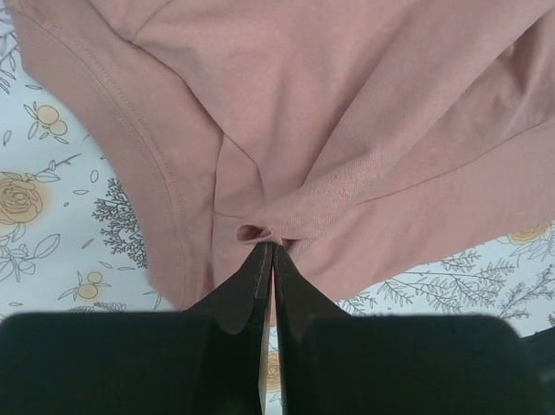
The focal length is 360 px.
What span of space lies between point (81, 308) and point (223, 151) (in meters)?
0.136

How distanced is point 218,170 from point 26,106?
101 mm

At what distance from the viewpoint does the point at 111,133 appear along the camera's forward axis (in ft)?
0.601

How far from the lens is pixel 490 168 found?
0.226 metres

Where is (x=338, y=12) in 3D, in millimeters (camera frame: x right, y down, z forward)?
(30, -96, 175)

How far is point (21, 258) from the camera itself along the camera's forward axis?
0.672ft

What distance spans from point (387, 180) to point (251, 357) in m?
0.185

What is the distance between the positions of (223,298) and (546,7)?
0.694 feet

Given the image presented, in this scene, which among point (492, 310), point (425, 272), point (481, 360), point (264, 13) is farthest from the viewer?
point (492, 310)

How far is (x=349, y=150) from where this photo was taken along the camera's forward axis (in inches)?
6.95

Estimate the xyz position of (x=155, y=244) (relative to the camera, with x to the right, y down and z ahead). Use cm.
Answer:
(-7.1, 2.2, 20.8)

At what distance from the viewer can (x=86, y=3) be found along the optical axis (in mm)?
161

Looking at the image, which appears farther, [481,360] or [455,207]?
[455,207]

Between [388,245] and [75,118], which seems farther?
[388,245]

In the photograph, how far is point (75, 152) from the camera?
0.189m

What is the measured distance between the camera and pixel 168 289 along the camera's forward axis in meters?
0.221

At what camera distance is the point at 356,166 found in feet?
0.554

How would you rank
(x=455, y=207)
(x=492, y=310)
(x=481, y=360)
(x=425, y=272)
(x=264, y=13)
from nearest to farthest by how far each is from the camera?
(x=481, y=360), (x=264, y=13), (x=455, y=207), (x=425, y=272), (x=492, y=310)

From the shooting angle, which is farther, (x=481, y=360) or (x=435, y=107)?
(x=435, y=107)

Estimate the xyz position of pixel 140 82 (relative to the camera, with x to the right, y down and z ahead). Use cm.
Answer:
(-6.8, -6.2, 17.7)

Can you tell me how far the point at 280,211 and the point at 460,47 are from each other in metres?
0.117

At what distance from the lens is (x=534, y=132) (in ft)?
0.725

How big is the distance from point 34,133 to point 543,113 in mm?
286
